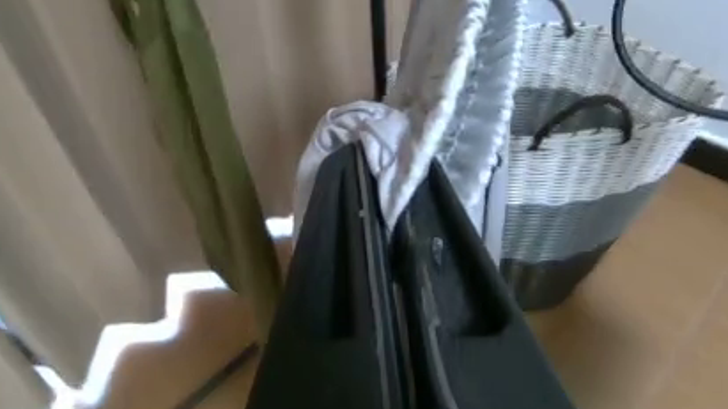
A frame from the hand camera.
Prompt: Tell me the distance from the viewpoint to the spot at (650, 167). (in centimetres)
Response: ~82.4 centimetres

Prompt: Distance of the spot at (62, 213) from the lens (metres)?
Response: ~0.803 metres

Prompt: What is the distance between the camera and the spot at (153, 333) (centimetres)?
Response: ~107.3 centimetres

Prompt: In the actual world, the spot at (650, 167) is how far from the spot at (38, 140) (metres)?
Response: ~0.830 metres

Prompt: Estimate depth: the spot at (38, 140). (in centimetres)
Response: ~72.4 centimetres

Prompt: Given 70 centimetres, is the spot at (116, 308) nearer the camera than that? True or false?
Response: false

